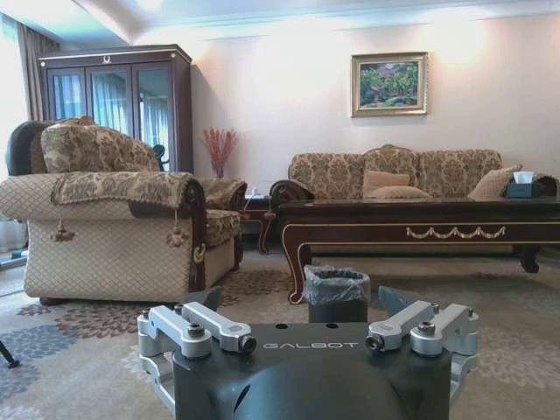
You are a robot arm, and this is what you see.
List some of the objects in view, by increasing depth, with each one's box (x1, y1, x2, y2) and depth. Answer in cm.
- black trash can: [304, 265, 370, 323], 117.9 cm
- dark wooden coffee table: [278, 198, 560, 304], 162.2 cm
- beige patterned armchair: [0, 120, 247, 302], 167.4 cm
- tissue box: [506, 183, 544, 199], 196.0 cm
- beige throw pillow: [55, 115, 96, 126], 202.2 cm
- beige throw pillow: [368, 186, 431, 199], 291.3 cm
- beige throw pillow: [468, 164, 522, 200], 296.6 cm
- wooden side table: [241, 196, 276, 254], 311.8 cm
- floral patterned sofa: [270, 144, 556, 206], 338.4 cm
- beige throw pillow: [363, 170, 410, 198], 339.9 cm
- dark wooden cabinet: [39, 45, 193, 172], 364.6 cm
- gold framed painting: [352, 52, 429, 117], 371.1 cm
- grey curtain: [18, 24, 60, 120], 373.1 cm
- red dried flower: [203, 129, 238, 178], 386.8 cm

